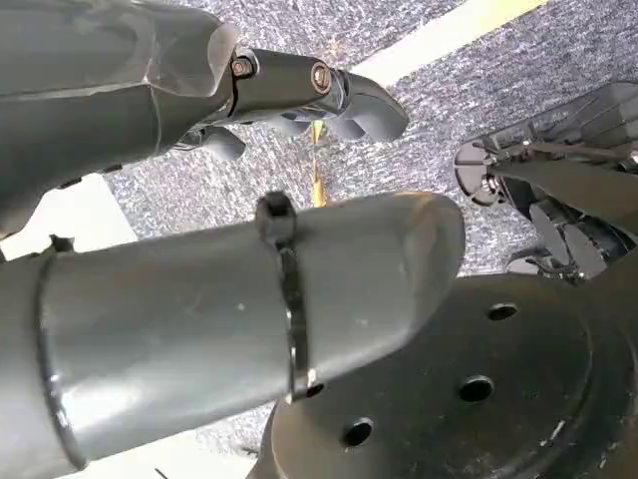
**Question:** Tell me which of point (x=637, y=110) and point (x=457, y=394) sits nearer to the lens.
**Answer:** point (x=457, y=394)

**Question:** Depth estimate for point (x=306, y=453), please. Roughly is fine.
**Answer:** ~11 cm

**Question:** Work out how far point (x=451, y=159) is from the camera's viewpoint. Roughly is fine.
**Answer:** ~56 cm

